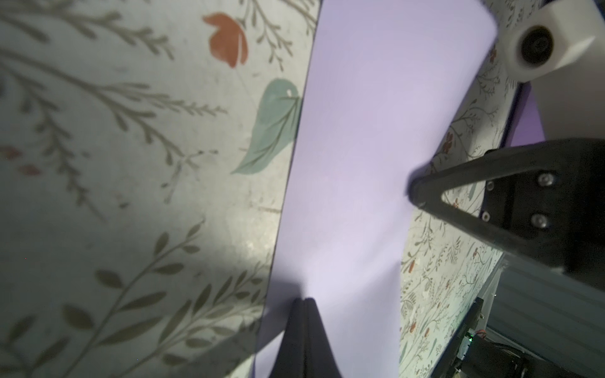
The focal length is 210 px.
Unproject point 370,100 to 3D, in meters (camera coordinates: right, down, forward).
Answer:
(0.028, -0.034, 0.086)

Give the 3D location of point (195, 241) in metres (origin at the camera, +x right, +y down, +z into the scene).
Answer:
(-0.031, 0.015, 0.063)

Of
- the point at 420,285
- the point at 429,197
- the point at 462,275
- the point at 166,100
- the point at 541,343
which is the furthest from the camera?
the point at 541,343

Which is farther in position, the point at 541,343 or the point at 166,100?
the point at 541,343

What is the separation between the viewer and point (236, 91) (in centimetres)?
6.0

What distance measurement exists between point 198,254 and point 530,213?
0.160m

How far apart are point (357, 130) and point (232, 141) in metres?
0.050

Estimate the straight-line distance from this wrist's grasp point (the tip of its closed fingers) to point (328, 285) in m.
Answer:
0.018

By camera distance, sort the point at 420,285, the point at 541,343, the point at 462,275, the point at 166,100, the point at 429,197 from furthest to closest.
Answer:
the point at 541,343, the point at 462,275, the point at 420,285, the point at 429,197, the point at 166,100

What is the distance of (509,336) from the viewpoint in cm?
59.5

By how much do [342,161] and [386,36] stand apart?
4.9 cm

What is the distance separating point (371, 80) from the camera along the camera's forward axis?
8.4 centimetres

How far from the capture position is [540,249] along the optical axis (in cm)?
10.8

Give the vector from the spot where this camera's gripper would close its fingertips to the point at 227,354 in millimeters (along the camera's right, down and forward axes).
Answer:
(-28, 8, -16)

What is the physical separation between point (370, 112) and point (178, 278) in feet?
0.292

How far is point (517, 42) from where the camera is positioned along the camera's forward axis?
0.380ft

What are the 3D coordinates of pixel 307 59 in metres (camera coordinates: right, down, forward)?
(0.002, -0.041, 0.071)

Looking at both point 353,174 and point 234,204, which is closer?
point 234,204

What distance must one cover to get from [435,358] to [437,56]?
37.6 cm

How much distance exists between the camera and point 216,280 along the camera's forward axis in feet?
0.229

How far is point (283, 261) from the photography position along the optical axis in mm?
85

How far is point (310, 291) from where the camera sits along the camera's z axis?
100 millimetres

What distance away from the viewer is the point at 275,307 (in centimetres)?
8.9

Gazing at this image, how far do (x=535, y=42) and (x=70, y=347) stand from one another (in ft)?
0.710

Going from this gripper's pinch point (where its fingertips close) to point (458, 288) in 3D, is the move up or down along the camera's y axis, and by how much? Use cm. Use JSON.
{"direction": "down", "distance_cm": 8.2}

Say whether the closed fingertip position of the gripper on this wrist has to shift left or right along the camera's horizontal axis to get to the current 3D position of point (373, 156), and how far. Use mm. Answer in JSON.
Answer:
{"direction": "right", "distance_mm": 33}
